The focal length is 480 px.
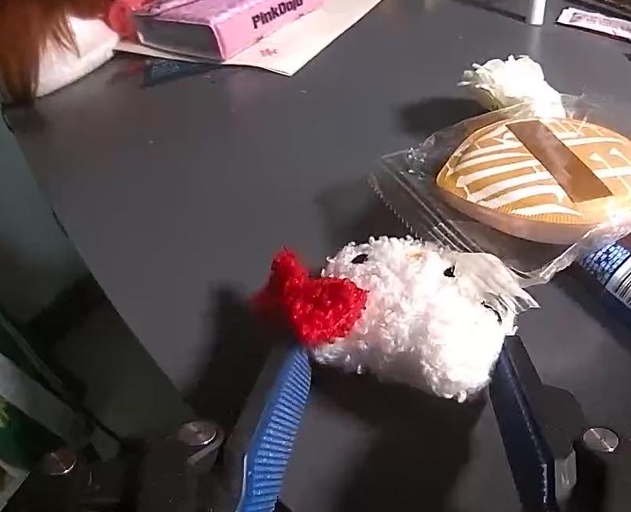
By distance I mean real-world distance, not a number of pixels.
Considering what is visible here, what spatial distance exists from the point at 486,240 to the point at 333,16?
0.850 ft

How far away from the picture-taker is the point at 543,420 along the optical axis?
0.078 metres

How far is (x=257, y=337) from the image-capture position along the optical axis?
151 millimetres

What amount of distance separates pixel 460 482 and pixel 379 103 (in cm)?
18.3

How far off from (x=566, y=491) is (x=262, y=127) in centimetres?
20.9

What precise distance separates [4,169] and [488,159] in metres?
0.954

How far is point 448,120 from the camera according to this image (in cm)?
21.7

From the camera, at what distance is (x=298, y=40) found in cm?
29.6

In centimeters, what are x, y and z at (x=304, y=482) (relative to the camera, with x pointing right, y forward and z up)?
(-0.5, 11.9, -6.0)

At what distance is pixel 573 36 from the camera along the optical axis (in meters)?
0.276

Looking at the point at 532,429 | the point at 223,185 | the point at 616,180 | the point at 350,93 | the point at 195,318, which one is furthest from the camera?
the point at 350,93

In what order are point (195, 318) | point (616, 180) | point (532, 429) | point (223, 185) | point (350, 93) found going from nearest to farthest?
point (532, 429), point (616, 180), point (195, 318), point (223, 185), point (350, 93)

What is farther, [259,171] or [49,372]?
[49,372]

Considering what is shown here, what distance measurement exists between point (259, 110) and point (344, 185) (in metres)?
0.081

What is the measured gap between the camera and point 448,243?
0.132m

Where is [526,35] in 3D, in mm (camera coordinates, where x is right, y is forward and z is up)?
(140, 279, 151)

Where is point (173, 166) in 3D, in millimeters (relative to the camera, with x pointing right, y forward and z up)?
(-69, 221, 42)

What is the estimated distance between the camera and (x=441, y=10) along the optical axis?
318mm

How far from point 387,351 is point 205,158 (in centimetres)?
14.8

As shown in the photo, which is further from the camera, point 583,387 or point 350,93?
point 350,93

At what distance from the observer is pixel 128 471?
77 millimetres

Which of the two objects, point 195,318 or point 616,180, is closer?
point 616,180

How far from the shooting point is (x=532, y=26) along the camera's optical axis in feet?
0.944
